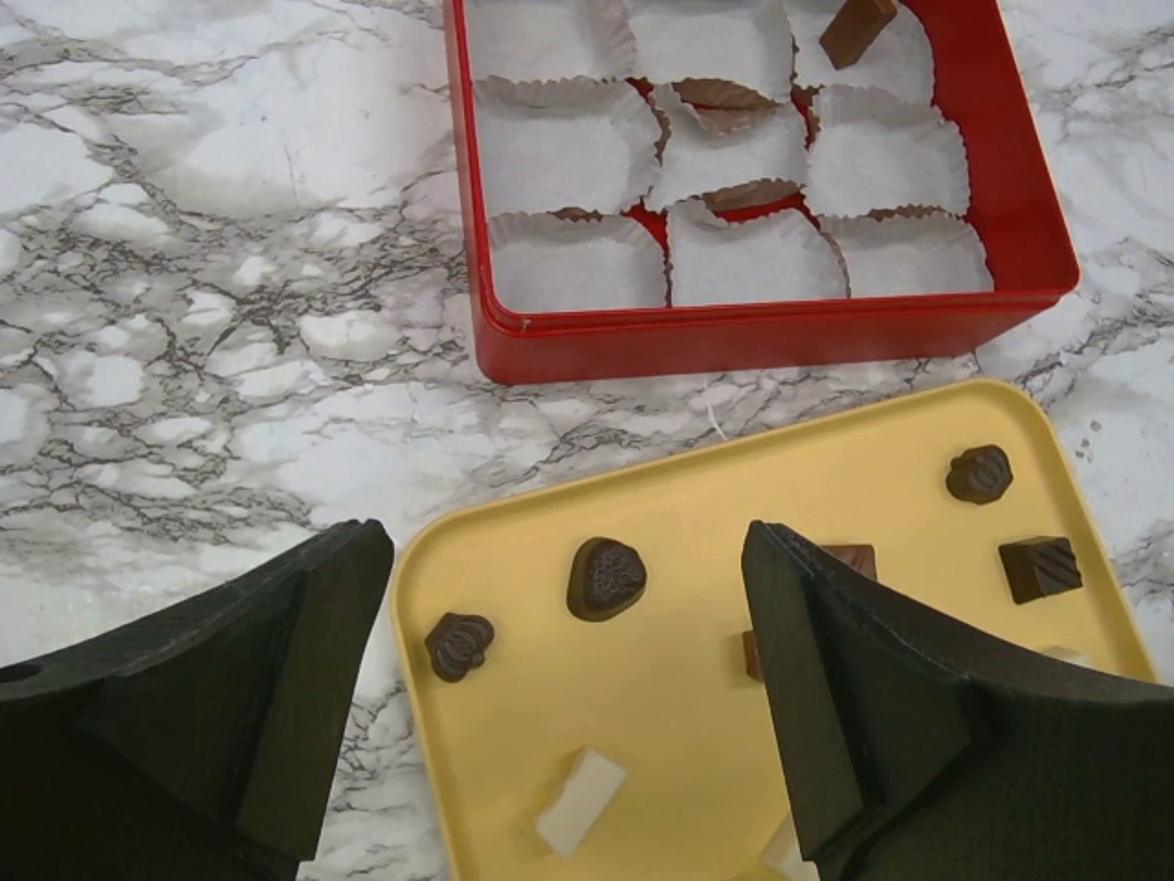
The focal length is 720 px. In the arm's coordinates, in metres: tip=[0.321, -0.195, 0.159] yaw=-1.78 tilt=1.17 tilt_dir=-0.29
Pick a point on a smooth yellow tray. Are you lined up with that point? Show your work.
Smooth yellow tray: at (646, 687)
Going straight down, the gripper lands at: (506, 598)
Offset right in the picture: about 0.056 m
Offset up in the picture: about -0.034 m
Picture right, in the arm's axes = (cos(yaw), sin(yaw)) = (cos(-1.78), sin(-1.78)) = (-0.208, -0.978)
Picture up, in the arm's axes = (-sin(yaw), cos(yaw)) = (0.978, -0.208)
Move = offset right * picture right + offset up * picture up = 0.056 * (-0.208, -0.978) + (-0.034) * (0.978, -0.208) = (-0.045, -0.048) m
Target = tip + move = (0.321, -0.195) + (-0.045, -0.048) = (0.276, -0.243) m
Distance to move = sqrt((-0.045)^2 + (-0.048)^2) = 0.066 m
Lined up (within 0.02 m)? 0.066 >= 0.02, so no
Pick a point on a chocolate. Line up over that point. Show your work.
Chocolate: at (609, 577)
Going straight down, the gripper lands at: (506, 598)
Offset right in the picture: about 0.038 m
Offset up in the picture: about 0.007 m
Picture right, in the arm's axes = (cos(yaw), sin(yaw)) = (cos(-1.78), sin(-1.78)) = (-0.208, -0.978)
Picture up, in the arm's axes = (-sin(yaw), cos(yaw)) = (0.978, -0.208)
Move = offset right * picture right + offset up * picture up = 0.038 * (-0.208, -0.978) + 0.007 * (0.978, -0.208) = (-0.001, -0.039) m
Target = tip + move = (0.321, -0.195) + (-0.001, -0.039) = (0.320, -0.234) m
Distance to move = sqrt((-0.001)^2 + (-0.039)^2) = 0.039 m
Lined up to begin with (within 0.02 m)? 0.039 >= 0.02, so no
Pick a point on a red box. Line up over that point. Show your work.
Red box: at (1017, 219)
Going straight down, the gripper lands at: (506, 598)
Offset right in the picture: about 0.223 m
Offset up in the picture: about 0.168 m
Picture right, in the arm's axes = (cos(yaw), sin(yaw)) = (cos(-1.78), sin(-1.78)) = (-0.208, -0.978)
Picture up, in the arm's axes = (-sin(yaw), cos(yaw)) = (0.978, -0.208)
Move = offset right * picture right + offset up * picture up = 0.223 * (-0.208, -0.978) + 0.168 * (0.978, -0.208) = (0.118, -0.253) m
Target = tip + move = (0.321, -0.195) + (0.118, -0.253) = (0.439, -0.448) m
Distance to move = sqrt(0.118^2 + (-0.253)^2) = 0.279 m
Lined up to begin with (within 0.02 m)? 0.279 >= 0.02, so no
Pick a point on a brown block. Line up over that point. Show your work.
Brown block: at (850, 32)
Going straight down, the gripper lands at: (506, 598)
Offset right in the picture: about 0.163 m
Offset up in the picture: about 0.282 m
Picture right, in the arm's axes = (cos(yaw), sin(yaw)) = (cos(-1.78), sin(-1.78)) = (-0.208, -0.978)
Picture up, in the arm's axes = (-sin(yaw), cos(yaw)) = (0.978, -0.208)
Move = offset right * picture right + offset up * picture up = 0.163 * (-0.208, -0.978) + 0.282 * (0.978, -0.208) = (0.242, -0.218) m
Target = tip + move = (0.321, -0.195) + (0.242, -0.218) = (0.563, -0.413) m
Distance to move = sqrt(0.242^2 + (-0.218)^2) = 0.326 m
Lined up to begin with (within 0.02 m)? 0.326 >= 0.02, so no
